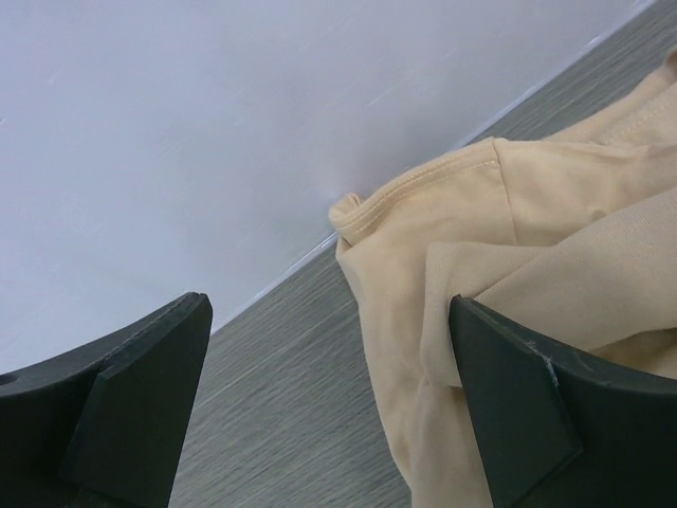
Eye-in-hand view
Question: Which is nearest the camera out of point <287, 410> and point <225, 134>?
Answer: point <225, 134>

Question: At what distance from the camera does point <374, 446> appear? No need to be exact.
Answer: 213 millimeters

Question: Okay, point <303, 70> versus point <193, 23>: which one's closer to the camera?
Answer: point <193, 23>

